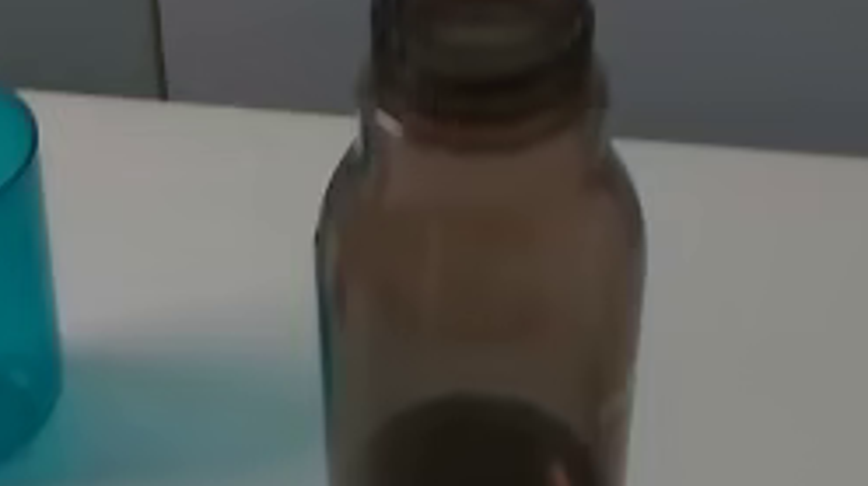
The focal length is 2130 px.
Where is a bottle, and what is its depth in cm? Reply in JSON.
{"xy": [481, 256], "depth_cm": 39.3}
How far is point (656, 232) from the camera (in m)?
0.677
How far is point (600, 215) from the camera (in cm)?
39.7
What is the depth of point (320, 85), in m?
0.891
